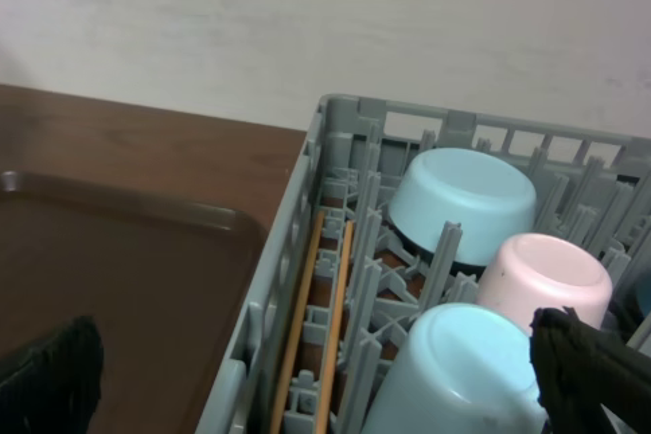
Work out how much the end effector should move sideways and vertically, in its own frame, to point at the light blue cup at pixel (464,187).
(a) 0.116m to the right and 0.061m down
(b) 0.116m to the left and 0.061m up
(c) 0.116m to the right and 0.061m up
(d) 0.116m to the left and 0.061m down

(a)

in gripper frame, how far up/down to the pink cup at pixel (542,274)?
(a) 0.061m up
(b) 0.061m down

(b)

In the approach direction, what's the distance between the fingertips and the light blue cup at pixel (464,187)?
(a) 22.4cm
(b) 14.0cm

(a)

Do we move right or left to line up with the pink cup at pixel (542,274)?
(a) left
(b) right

(b)

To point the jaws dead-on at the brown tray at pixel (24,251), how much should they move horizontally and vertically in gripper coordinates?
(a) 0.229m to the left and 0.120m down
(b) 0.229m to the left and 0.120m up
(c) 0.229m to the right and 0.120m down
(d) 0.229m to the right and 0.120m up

(a)

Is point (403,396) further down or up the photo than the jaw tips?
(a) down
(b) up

(a)

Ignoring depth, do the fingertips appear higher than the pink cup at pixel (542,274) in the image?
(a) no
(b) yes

(a)

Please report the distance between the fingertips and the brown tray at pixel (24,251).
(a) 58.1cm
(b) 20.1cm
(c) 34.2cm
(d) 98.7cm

(c)

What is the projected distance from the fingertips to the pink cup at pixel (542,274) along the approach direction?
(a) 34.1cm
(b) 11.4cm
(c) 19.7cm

(b)

